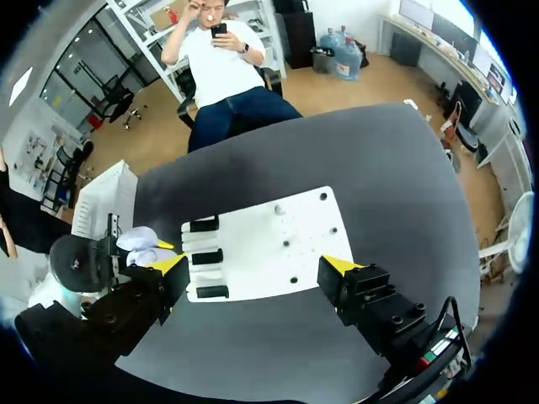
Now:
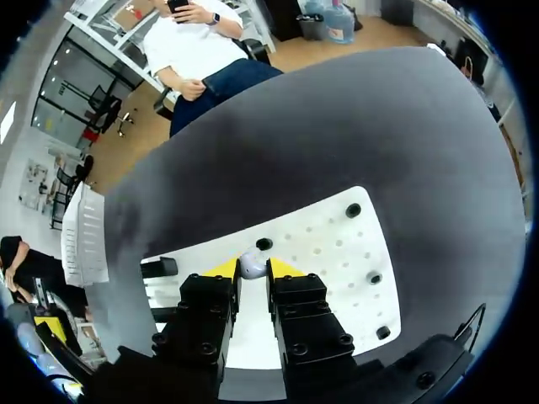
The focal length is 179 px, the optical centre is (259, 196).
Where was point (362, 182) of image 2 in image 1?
[330, 184]
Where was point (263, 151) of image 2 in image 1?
[280, 164]
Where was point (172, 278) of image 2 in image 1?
[213, 232]
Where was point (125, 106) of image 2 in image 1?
[136, 101]
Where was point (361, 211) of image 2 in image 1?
[328, 198]
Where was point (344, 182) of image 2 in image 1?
[318, 183]
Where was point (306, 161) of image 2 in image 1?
[302, 172]
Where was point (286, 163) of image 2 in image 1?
[292, 172]
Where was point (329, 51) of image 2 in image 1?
[333, 84]
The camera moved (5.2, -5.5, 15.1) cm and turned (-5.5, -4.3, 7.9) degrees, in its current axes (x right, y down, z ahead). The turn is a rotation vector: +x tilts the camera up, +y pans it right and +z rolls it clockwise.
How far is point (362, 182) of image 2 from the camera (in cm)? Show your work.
Same point in image 1: (330, 184)
Lens distortion: too large to triangulate
Depth ≈ 14.4 cm
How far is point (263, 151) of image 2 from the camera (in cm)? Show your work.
Same point in image 1: (280, 164)
Lens distortion: small
With the camera's turn undone = (280, 164) rotated by (5.5, 4.3, -7.9) degrees = (288, 142)
Disparity in x = 288 − 263 = 25 px
Pixels from centre = 288 − 259 = 29 px
Depth = (focal length × move right − pixels from centre × move ahead) ÷ disparity = (179 × 5.2 − 29 × 15.1) ÷ 25 = (930.8 − 437.9) ÷ 25 = 492.9 ÷ 25 = 19.7 cm
